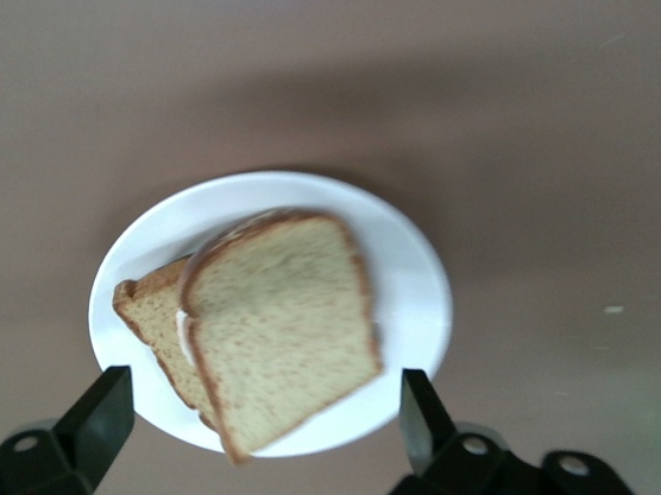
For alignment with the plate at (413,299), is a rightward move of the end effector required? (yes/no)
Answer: Yes.
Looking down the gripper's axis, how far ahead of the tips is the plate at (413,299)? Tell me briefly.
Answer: The approach-axis offset between the TCP and the plate at (413,299) is 5.0 in.
